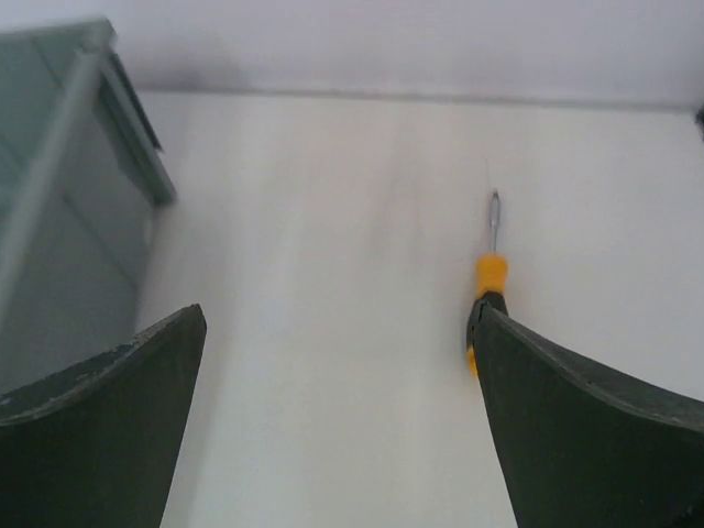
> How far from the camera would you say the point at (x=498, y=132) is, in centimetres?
Roughly 51.1 cm
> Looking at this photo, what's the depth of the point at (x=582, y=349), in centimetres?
Roughly 36.7 cm
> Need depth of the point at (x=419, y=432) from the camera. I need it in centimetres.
Roughly 33.6 cm
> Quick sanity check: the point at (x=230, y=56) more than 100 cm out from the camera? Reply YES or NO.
NO
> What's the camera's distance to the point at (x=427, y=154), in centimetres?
Roughly 49.6 cm
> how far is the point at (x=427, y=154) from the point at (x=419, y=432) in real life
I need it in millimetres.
Roughly 285 mm
